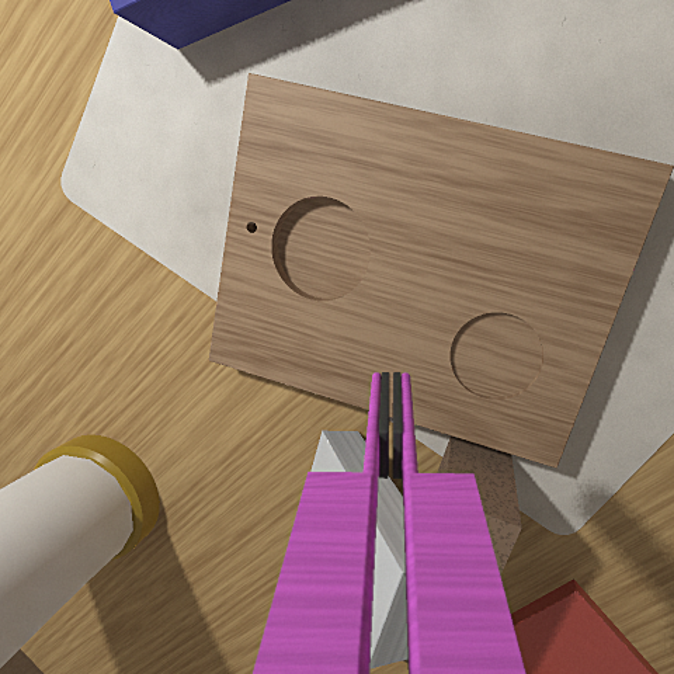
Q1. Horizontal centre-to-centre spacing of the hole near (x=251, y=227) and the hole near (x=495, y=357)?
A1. 0.147 metres.

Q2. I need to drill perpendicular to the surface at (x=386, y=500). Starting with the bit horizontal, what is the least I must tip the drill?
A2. 0°.

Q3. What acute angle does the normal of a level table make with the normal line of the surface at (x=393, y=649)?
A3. 37°.

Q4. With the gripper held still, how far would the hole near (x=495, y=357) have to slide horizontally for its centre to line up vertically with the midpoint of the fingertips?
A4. 0.040 metres.

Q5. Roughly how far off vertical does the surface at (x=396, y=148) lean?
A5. 90°.

